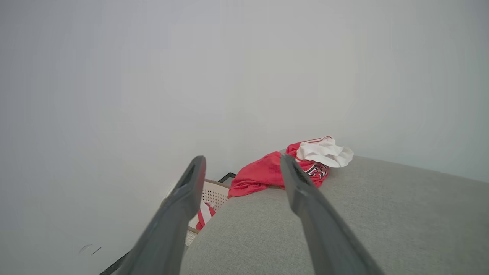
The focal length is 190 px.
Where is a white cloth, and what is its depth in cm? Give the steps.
Pixel: (318, 150)
Opposite edges: (300, 145), (352, 156)
Span in the image = sqrt((352 - 300)^2 + (156 - 145)^2) = 53 px
Physical span ≈ 11.5 cm
Depth = focal length * physical span / span in the image = 190 * 11.5 / 53 = 41.2 cm
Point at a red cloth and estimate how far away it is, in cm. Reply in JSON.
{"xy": [258, 176], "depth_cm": 41.9}
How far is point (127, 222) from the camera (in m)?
0.629
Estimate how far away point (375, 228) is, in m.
0.290
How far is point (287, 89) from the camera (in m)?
0.714
